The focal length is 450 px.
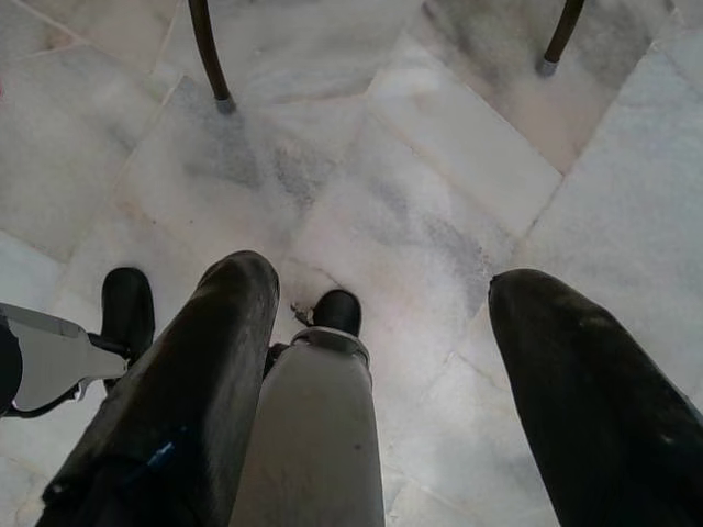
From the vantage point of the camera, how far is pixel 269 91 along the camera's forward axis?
0.632 meters

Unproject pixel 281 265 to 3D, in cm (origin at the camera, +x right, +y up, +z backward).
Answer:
(-9.7, -1.0, -63.2)

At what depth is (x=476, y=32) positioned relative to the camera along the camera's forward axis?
627mm

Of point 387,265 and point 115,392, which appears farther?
point 387,265

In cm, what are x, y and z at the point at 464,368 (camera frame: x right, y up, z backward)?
(16.2, -15.7, -62.7)

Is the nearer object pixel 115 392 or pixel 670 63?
pixel 115 392

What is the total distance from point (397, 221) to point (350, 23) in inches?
11.44

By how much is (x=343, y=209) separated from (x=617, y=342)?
0.573 metres

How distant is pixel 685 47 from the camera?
2.033ft

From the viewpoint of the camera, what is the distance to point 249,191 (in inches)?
24.90

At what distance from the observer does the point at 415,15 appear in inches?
24.80

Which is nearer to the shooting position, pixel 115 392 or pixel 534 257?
pixel 115 392

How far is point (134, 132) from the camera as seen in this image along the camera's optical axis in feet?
2.086

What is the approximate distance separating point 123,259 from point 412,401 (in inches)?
18.13

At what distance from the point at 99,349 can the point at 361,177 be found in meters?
0.393

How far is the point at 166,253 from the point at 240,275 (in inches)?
23.49

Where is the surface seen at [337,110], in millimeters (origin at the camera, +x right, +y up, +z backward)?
(-17, 210, -631)

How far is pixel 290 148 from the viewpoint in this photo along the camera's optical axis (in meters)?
0.632

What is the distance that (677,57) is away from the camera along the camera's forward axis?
2.034 ft

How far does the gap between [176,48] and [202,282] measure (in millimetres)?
665

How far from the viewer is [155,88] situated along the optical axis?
63.5 centimetres
